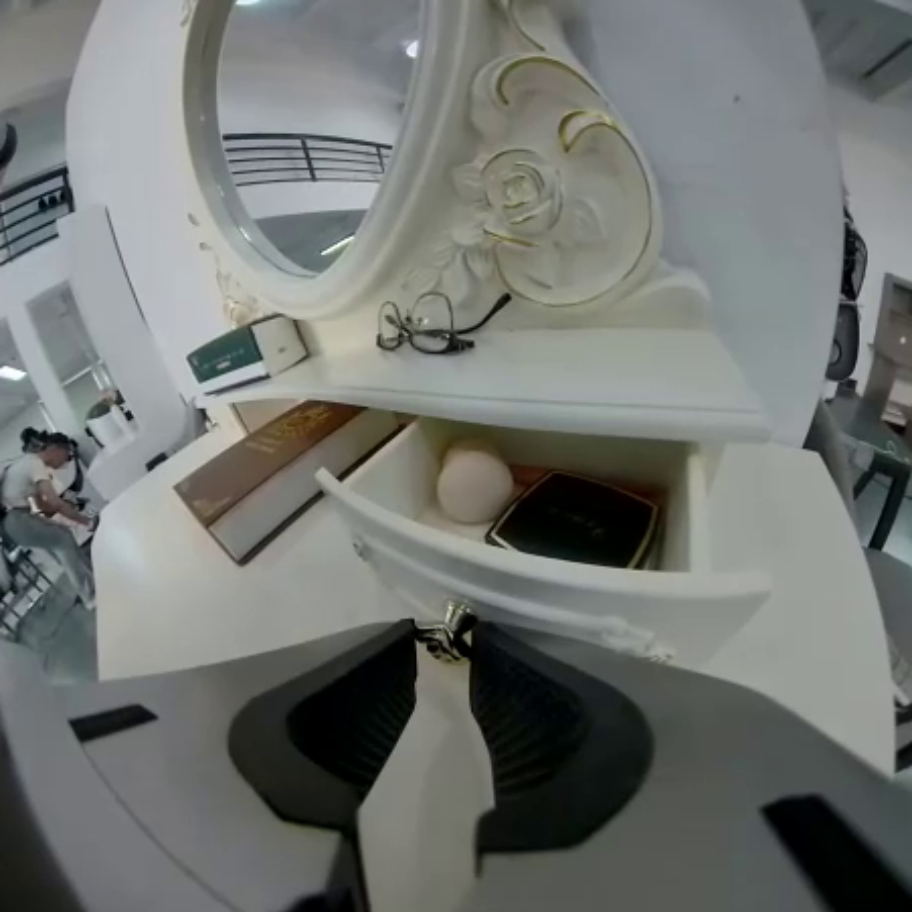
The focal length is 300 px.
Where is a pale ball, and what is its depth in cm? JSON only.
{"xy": [476, 486], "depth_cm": 18.9}
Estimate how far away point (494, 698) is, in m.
0.08
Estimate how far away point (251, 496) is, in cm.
22.8
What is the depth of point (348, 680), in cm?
6.6
